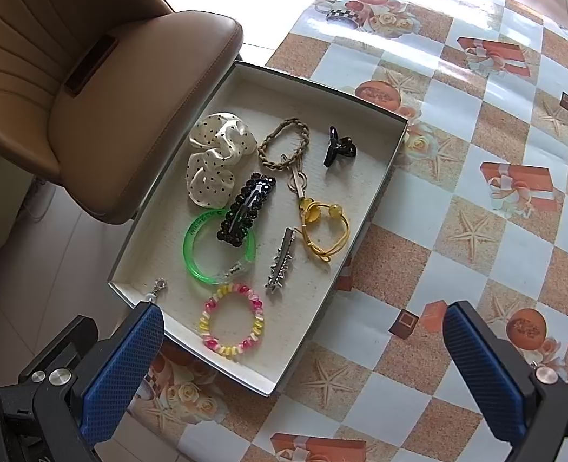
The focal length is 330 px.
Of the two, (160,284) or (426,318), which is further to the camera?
(160,284)

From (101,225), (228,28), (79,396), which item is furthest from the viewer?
(101,225)

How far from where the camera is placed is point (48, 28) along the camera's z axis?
557mm

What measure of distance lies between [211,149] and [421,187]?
0.212m

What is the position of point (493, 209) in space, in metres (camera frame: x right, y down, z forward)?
(0.215, -0.020, 0.293)

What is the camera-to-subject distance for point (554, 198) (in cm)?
27.7

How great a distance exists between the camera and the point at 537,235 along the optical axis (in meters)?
0.276

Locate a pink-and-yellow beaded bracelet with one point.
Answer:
[233, 319]

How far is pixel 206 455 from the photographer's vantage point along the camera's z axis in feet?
0.955

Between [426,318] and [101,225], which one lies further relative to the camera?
[101,225]

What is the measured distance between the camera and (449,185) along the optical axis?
30.8 cm

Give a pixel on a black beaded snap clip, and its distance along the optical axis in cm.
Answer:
(245, 208), 32.3 cm

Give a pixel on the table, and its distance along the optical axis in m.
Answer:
(500, 111), 0.309 m

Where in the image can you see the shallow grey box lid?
[365,208]

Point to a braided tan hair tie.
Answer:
[285,143]

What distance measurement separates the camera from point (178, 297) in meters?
0.340

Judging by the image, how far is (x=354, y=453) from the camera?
27.3 cm

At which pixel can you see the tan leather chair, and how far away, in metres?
(83, 67), 0.630 metres

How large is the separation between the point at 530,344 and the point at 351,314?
0.643ft

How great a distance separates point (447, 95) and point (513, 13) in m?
0.210

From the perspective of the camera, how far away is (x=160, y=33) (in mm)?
601

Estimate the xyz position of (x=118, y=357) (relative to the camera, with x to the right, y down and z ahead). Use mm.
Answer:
(-49, 38, 85)

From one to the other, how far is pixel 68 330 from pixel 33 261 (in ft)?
4.499
